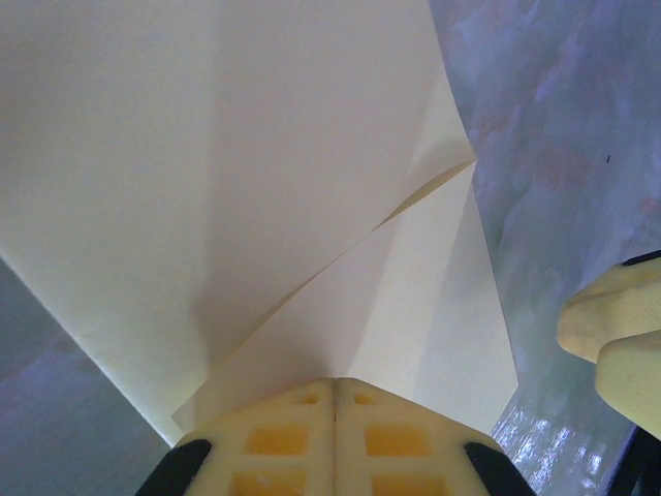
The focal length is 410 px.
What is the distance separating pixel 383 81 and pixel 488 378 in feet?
0.35

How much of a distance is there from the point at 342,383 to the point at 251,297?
27mm

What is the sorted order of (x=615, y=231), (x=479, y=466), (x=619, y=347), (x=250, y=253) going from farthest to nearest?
(x=615, y=231) > (x=619, y=347) > (x=250, y=253) > (x=479, y=466)

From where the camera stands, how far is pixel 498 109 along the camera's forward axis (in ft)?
0.40

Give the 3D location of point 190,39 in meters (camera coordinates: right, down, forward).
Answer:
(-0.023, -0.034, 0.065)

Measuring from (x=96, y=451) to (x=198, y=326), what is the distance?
2.5cm

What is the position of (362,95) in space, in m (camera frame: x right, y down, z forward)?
(0.007, -0.033, 0.088)

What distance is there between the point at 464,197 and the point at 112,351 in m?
0.10

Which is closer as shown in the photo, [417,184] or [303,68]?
[303,68]

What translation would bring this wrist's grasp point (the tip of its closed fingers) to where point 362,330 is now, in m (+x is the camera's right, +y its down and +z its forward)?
(0.007, -0.010, 0.004)

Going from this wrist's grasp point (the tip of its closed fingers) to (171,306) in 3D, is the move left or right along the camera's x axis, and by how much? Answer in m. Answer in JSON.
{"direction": "left", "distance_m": 0.029}

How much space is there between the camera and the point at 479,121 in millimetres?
116

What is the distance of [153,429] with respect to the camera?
71 mm

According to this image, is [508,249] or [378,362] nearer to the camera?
[378,362]

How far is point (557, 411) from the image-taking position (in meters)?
0.19

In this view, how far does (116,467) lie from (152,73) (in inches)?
2.57

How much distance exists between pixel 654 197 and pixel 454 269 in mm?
186

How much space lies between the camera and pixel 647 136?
0.20 meters

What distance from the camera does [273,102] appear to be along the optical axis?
0.08 metres

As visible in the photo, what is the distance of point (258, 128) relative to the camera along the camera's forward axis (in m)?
0.07

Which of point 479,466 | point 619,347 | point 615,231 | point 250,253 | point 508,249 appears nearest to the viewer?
point 479,466

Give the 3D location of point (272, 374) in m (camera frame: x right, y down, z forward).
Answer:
(-0.012, 0.027, 0.085)

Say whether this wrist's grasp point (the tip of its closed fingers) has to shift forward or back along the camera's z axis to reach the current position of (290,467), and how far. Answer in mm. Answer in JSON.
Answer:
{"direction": "back", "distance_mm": 37}

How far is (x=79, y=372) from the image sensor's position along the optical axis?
6.3 cm

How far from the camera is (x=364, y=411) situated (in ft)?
0.24

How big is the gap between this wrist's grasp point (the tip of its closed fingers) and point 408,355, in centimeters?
2.6

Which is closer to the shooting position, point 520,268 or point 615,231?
point 520,268
